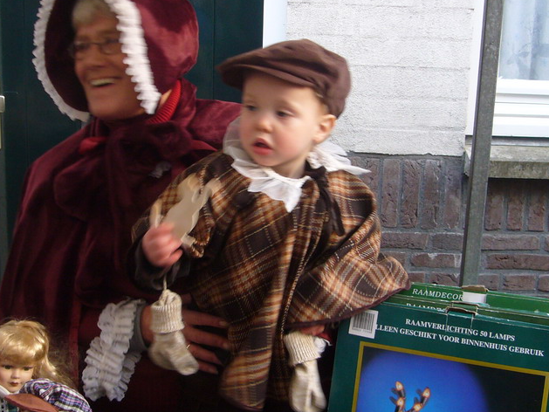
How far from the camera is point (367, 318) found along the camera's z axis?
1.54 m

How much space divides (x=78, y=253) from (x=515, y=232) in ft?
6.23

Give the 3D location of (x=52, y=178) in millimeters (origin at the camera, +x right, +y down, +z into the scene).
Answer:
(-560, -69, 1771)

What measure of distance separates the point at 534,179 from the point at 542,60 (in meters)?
0.60

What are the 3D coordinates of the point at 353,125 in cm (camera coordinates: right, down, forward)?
(31, -32, 282)

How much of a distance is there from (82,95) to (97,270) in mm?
437

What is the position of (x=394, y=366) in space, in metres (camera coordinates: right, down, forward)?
(0.26, 0.35, 1.54)

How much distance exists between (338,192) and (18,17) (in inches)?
64.0

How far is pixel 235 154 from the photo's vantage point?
61.2 inches

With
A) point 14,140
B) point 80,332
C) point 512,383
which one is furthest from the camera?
point 14,140

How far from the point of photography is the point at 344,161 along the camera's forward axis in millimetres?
1629

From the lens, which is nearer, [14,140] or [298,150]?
[298,150]

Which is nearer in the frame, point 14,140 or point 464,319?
point 464,319

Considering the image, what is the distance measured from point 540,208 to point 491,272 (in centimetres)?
33

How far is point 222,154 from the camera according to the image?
5.16 feet

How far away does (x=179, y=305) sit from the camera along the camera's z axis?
1.48 metres

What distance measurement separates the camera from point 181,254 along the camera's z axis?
1.46m

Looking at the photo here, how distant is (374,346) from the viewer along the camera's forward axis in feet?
5.07

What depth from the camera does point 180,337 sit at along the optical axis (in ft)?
4.88

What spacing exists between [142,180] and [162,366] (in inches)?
17.2

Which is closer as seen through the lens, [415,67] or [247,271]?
[247,271]

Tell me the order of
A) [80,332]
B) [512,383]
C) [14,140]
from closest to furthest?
[512,383]
[80,332]
[14,140]

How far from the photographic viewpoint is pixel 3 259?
2976mm
